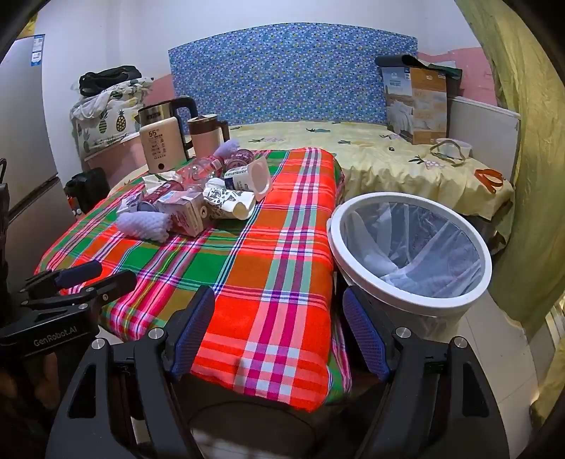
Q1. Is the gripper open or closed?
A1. The gripper is open.

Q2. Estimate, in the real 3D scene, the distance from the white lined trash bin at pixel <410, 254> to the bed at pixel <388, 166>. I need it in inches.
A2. About 17.2 inches.

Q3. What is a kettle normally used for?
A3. Boiling water.

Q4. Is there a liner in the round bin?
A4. Yes, a plastic liner.

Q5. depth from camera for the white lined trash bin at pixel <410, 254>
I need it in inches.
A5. About 14.3 inches.

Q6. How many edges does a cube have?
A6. Twelve edges.

